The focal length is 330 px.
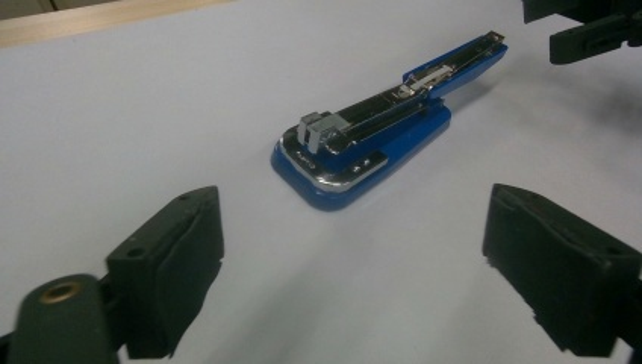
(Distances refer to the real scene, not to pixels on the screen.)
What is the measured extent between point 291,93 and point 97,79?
0.137 m

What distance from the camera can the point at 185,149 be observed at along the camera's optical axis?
0.196 m

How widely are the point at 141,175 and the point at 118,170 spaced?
1.3cm

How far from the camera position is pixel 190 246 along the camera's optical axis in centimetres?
7.4

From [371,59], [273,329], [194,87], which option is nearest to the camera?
[273,329]

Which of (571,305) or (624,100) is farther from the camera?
(624,100)

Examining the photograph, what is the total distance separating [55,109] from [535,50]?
1.448 ft

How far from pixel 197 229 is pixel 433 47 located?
0.323m

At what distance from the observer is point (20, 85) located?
0.216 metres

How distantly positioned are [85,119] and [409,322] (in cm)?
22.0

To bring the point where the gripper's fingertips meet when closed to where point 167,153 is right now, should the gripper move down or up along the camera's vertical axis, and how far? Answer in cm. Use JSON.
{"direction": "up", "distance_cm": 2.3}

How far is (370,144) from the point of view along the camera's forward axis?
0.641ft

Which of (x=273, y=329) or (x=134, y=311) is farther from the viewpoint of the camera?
(x=273, y=329)

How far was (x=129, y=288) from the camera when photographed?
62mm

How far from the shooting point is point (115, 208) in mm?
164

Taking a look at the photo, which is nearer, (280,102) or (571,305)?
(571,305)

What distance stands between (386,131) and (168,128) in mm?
137

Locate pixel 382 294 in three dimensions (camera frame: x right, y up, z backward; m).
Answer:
(0.029, -0.053, -0.152)

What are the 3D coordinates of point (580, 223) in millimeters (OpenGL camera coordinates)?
(58, -9, -73)

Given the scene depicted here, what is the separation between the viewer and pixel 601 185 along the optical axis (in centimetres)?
22.3

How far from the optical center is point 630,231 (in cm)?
19.8

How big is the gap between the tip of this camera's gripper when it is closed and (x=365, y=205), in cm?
7.5

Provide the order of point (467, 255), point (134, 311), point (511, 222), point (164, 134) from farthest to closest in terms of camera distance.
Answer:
point (164, 134) > point (467, 255) > point (511, 222) > point (134, 311)

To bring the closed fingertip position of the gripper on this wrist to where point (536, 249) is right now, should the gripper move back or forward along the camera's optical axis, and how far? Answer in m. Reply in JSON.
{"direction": "back", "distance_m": 0.038}

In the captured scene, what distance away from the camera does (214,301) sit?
141 mm

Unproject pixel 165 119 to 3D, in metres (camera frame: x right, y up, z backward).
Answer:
(-0.100, 0.040, -0.212)

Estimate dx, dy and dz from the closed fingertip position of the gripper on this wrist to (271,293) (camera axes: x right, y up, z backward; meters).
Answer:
(-0.032, -0.043, -0.034)
